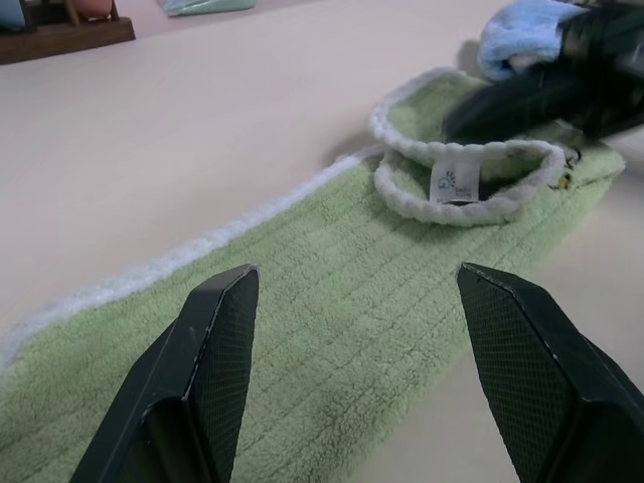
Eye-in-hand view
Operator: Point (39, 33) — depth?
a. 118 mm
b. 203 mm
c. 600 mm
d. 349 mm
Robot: d. 349 mm
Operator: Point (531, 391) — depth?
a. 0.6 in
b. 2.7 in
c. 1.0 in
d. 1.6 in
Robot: b. 2.7 in
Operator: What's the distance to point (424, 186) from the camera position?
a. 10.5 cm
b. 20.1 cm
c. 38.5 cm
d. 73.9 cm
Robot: b. 20.1 cm
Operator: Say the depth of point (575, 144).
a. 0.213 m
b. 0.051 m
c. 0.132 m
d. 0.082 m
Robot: a. 0.213 m
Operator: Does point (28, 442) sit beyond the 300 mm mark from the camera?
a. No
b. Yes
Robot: a. No
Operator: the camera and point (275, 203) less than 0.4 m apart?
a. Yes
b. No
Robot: a. Yes
